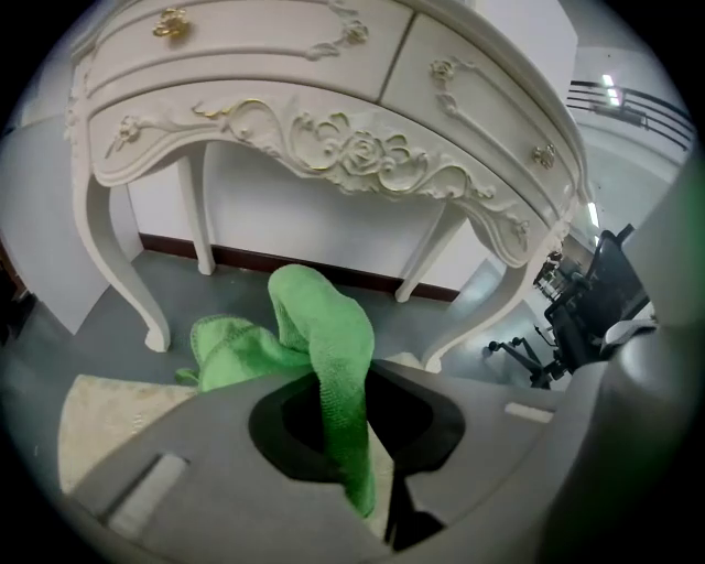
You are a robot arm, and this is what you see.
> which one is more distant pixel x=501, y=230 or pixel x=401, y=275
Pixel x=401, y=275 is further.
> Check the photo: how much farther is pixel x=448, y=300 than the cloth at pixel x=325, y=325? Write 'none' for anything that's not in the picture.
0.94 metres, approximately.
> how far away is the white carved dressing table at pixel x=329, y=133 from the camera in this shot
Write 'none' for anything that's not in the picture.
Close to 0.12 metres.
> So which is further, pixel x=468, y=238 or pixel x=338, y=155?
The more distant is pixel x=468, y=238.
